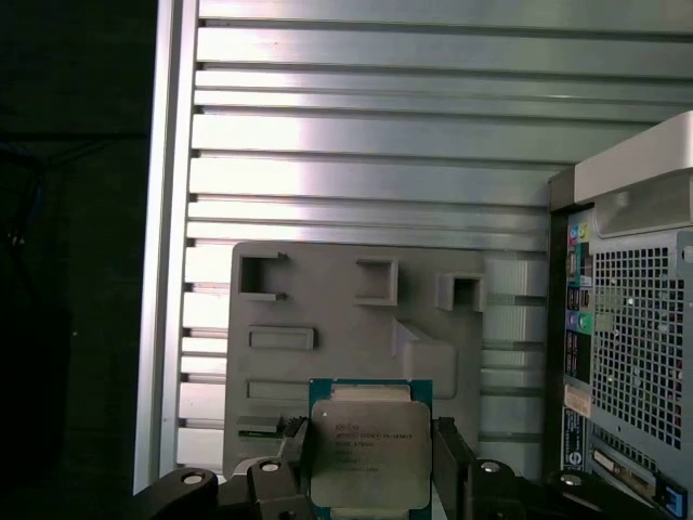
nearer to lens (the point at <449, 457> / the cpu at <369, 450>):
The point at <449, 457>.
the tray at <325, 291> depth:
36.9 cm.
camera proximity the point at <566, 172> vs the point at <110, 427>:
The point at <566, 172>.
